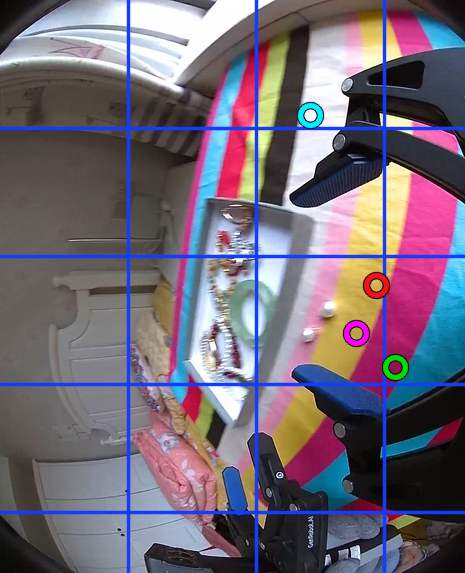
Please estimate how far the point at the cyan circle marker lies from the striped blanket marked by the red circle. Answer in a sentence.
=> The direct distance between the point at the cyan circle marker and the striped blanket marked by the red circle works out to 19.2 cm.
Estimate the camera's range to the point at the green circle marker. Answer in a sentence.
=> The distance between the lens and the point at the green circle marker is 13.5 cm.
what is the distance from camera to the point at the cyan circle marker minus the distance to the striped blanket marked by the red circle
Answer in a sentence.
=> The depth offset of the point at the cyan circle marker relative to the striped blanket marked by the red circle is 2.9 cm.
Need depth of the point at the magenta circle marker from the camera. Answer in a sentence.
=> The distance between the lens and the point at the magenta circle marker is 16.6 cm.
